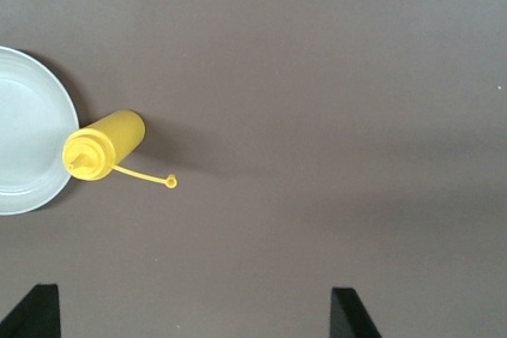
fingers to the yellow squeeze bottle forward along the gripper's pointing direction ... 239 millimetres.
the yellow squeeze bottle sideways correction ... 102 millimetres left.
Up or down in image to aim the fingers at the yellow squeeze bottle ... Up.
